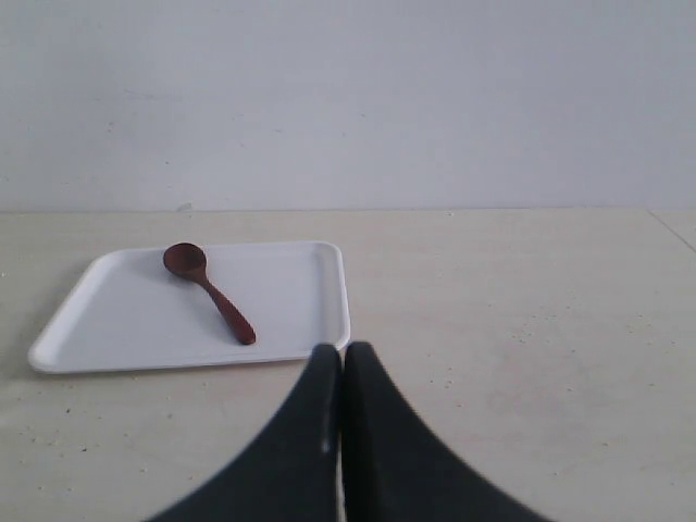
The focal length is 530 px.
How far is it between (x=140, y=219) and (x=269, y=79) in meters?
0.240

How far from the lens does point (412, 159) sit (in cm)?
66.6

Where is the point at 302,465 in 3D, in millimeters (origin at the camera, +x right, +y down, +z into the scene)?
(-6, 30, 71)

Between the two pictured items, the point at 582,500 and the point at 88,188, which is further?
the point at 88,188

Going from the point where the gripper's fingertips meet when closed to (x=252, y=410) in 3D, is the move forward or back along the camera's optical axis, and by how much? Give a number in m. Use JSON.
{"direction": "forward", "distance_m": 0.271}

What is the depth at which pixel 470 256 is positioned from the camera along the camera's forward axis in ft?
1.924

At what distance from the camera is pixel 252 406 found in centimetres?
39.4

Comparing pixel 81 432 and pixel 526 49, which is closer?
pixel 81 432

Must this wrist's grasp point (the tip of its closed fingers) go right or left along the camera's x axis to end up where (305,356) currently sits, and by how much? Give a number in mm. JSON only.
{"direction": "left", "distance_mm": 32}

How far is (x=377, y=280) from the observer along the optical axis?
1.787 ft

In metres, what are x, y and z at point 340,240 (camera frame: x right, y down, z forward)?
(-0.006, 0.002, 0.622)

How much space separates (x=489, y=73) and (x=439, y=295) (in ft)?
0.890

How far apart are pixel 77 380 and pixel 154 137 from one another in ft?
1.084

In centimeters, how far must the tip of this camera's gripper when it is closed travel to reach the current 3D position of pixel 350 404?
2.6

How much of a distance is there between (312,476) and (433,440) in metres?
0.020

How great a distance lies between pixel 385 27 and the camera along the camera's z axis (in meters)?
0.591

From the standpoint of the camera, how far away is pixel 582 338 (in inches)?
18.02

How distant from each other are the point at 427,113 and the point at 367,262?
0.656 ft

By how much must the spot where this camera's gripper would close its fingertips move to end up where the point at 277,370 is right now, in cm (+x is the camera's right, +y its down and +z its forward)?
(-5.4, 7.3, 30.7)

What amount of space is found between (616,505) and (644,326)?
0.200 meters

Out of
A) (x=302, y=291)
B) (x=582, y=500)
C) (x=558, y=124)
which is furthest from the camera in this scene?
(x=558, y=124)

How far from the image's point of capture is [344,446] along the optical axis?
0.101 meters

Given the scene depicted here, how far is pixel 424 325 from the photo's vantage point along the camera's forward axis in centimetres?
47.6

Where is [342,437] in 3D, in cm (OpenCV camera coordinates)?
(-0.1, 3.7, 9.9)

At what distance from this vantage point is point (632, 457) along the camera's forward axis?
350mm

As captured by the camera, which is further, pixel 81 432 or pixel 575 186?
pixel 575 186

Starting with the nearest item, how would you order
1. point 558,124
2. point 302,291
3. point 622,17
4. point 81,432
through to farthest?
point 81,432 → point 302,291 → point 622,17 → point 558,124
